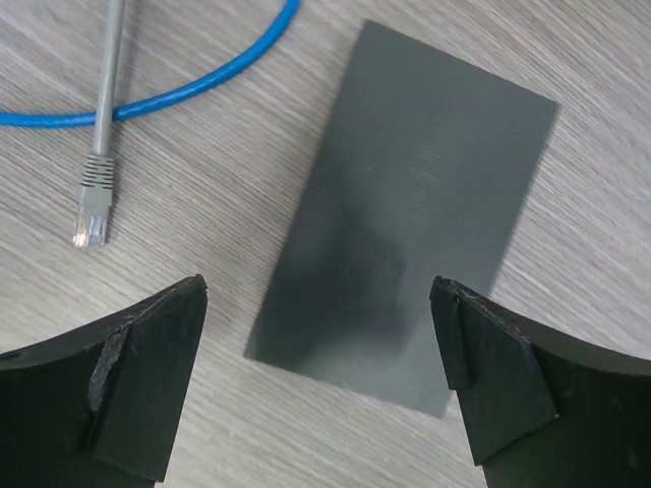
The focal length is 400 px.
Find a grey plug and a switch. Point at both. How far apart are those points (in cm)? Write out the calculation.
Grey plug: pixel (94, 219), depth ≈ 18.0 cm
Switch: pixel (407, 203), depth ≈ 17.8 cm
Offset across the image ≈ 14.2 cm
Depth offset = 18.0 - 17.8 = 0.2 cm
Straight-line distance = √(offset across the image² + depth offset²) = √(14.2² + 0.2²) = 14.2 cm
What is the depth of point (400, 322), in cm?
18.0
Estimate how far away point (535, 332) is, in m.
0.094
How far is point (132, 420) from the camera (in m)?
0.096
